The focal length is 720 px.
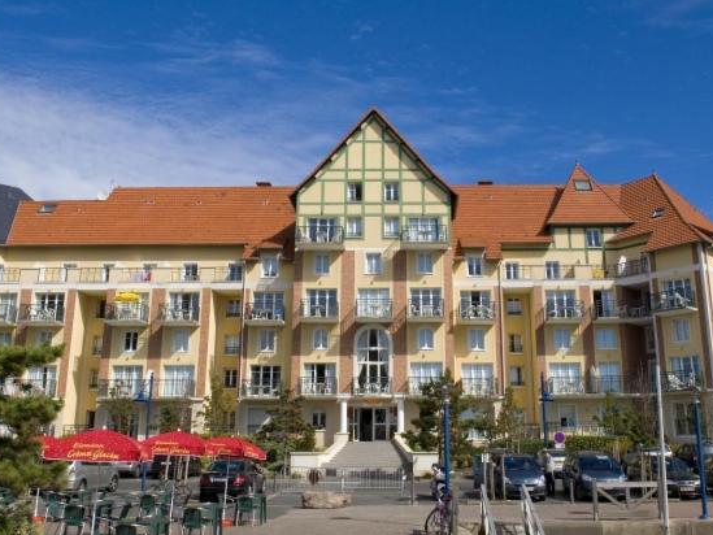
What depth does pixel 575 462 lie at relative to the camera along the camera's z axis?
88.1ft

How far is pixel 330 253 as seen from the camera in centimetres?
4931

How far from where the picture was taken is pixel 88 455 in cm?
1368

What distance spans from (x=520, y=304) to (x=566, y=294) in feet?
10.8

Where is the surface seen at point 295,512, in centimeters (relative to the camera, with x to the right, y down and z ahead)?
(-206, 827, 2386)

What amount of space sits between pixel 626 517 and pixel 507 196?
4092 centimetres

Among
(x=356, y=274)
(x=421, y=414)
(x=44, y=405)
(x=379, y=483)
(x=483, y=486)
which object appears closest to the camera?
(x=44, y=405)

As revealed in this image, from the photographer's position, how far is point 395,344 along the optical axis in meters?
47.2

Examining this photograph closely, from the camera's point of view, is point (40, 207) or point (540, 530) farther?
point (40, 207)

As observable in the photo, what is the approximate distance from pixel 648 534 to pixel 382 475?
2030 cm

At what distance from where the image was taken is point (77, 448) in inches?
542

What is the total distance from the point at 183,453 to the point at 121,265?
118 feet

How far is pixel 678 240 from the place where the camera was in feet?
153

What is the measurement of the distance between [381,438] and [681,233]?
23.7 m

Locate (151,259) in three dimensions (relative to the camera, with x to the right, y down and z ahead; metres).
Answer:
(-14.70, -0.59, 51.17)

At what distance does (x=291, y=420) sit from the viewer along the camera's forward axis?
139ft

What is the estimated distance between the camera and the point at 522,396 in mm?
49671

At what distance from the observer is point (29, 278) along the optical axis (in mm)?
51013

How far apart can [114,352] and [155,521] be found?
39224 mm

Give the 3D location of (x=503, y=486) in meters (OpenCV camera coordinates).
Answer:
(5.11, 7.63, 24.75)

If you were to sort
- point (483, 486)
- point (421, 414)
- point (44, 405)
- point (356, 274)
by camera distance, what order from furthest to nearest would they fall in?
point (356, 274)
point (421, 414)
point (483, 486)
point (44, 405)

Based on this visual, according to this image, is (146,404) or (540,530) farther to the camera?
(146,404)

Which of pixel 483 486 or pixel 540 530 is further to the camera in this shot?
pixel 483 486
